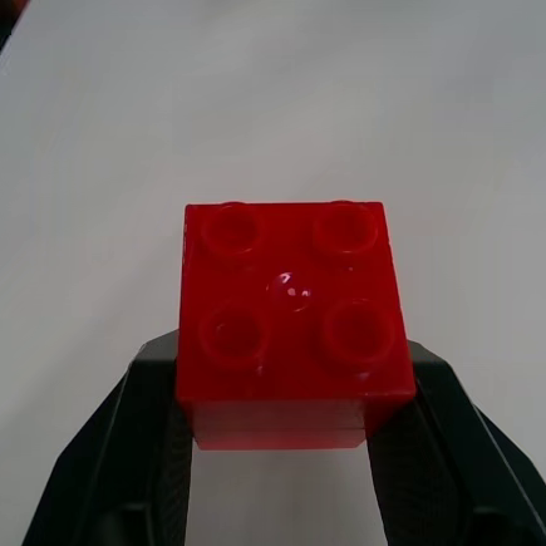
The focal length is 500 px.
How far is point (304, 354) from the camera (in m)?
0.07
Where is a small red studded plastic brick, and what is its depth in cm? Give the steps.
Pixel: (295, 362)
Opposite edges: (180, 326), (402, 324)
Size in pixels = √((402 - 180)² + (326 - 324)²) = 222 px
True size ≈ 3.2 cm
Distance from the camera = focal length · true size / size in pixels = 500 · 3.2 / 222 = 7.2 cm
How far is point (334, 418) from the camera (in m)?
0.07
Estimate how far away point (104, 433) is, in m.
0.07
